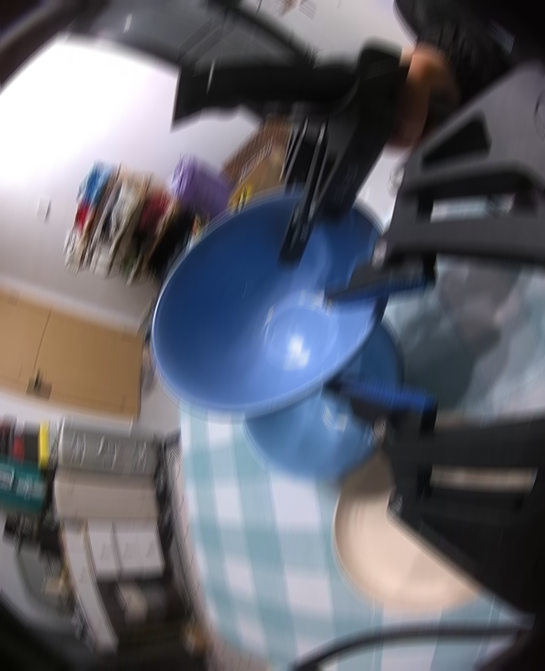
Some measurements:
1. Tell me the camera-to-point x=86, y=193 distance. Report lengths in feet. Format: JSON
{"estimate_ft": 4.2}
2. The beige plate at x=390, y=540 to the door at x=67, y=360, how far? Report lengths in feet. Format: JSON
{"estimate_ft": 9.6}
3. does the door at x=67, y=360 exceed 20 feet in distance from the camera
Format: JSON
{"estimate": false}
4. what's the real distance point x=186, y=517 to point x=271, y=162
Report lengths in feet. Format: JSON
{"estimate_ft": 7.6}
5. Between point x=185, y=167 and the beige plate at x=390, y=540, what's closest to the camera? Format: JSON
{"estimate": "beige plate at x=390, y=540"}
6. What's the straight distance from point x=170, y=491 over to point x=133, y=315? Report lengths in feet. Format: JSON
{"estimate_ft": 6.8}
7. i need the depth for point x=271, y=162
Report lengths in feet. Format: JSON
{"estimate_ft": 4.1}
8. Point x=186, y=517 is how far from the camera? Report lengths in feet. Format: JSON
{"estimate_ft": 4.6}
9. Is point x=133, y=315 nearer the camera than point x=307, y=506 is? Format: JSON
{"estimate": false}
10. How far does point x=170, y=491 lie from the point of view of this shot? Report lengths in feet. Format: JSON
{"estimate_ft": 5.4}
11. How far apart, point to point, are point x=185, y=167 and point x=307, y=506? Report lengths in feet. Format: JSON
{"estimate_ft": 6.0}
